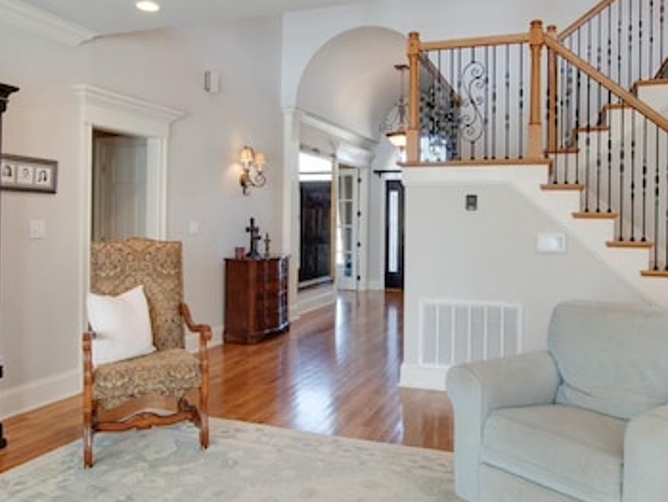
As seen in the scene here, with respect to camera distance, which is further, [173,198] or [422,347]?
[173,198]

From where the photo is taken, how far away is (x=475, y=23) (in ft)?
20.6

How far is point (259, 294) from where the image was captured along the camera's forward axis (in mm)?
5996

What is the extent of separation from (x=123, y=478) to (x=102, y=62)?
3.01 metres

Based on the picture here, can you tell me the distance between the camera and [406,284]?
4.51 metres

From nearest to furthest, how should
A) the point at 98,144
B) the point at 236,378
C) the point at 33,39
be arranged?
1. the point at 33,39
2. the point at 236,378
3. the point at 98,144

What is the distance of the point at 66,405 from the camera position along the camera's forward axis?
4.12 metres

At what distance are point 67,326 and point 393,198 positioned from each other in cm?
709

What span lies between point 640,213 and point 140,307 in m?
4.29

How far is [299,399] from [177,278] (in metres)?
1.20

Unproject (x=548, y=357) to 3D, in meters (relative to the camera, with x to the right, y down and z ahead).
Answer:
(1.02, 0.50, 2.75)

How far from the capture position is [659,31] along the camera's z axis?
560 centimetres

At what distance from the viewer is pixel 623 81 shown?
572 cm

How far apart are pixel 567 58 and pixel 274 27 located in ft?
12.3

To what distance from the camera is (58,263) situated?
13.7 ft

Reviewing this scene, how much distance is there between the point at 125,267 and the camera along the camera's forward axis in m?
3.66

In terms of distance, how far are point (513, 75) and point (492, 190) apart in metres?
2.69

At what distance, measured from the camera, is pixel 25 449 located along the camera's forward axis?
3379mm

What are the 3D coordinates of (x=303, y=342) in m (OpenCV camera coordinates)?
(-0.30, 0.93, 6.09)

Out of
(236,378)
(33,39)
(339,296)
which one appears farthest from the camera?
(339,296)

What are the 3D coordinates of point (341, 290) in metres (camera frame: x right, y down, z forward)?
(0.16, 0.68, 10.34)

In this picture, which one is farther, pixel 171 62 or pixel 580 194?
pixel 171 62

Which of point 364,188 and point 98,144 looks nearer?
point 98,144
